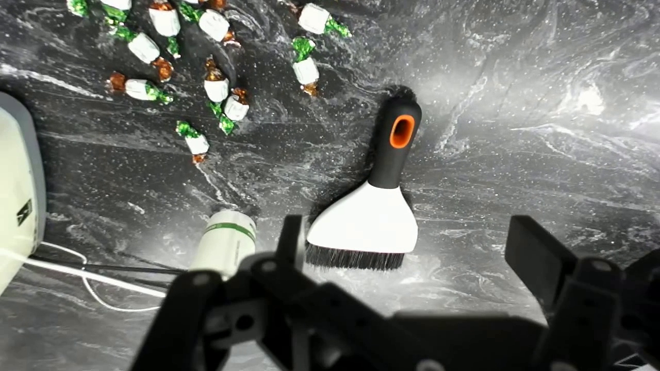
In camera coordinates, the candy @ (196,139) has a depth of 40.1 centimetres.
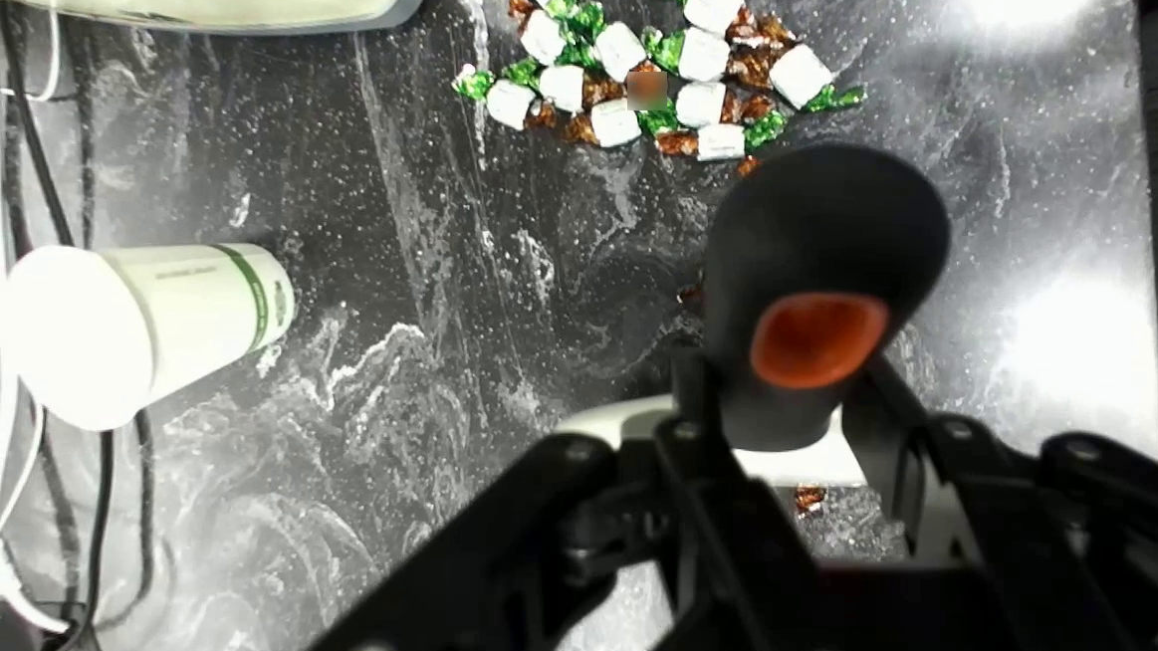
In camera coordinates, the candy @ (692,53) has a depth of 33.4 centimetres.
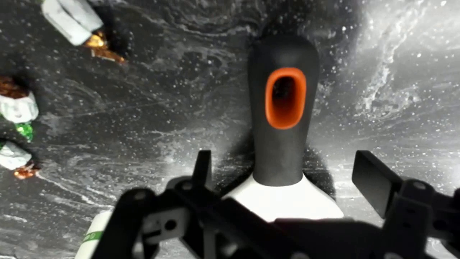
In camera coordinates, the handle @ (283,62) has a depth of 12.4 centimetres.
